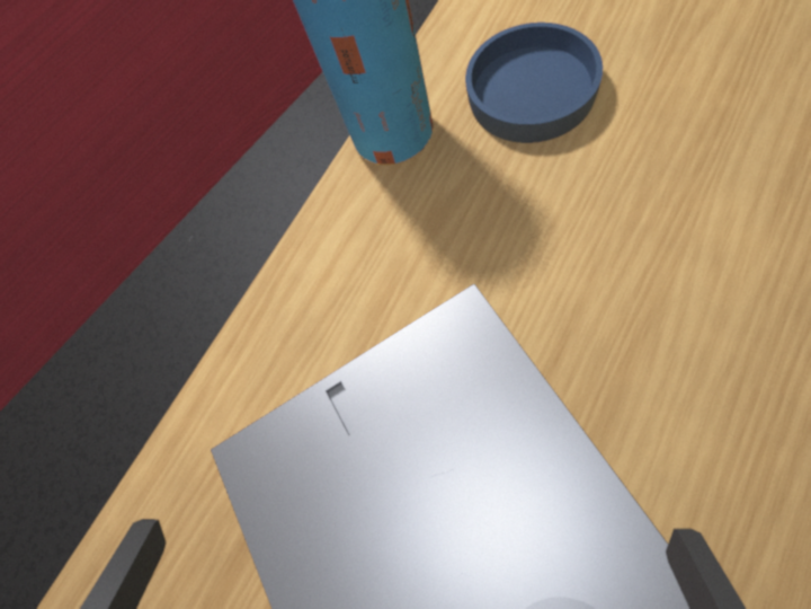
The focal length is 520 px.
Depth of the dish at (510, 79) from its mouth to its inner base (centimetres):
1.5
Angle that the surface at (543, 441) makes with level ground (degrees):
0
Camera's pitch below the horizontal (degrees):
65
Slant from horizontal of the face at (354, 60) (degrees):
90
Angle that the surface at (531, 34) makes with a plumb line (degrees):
2
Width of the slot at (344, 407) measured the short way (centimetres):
0.9
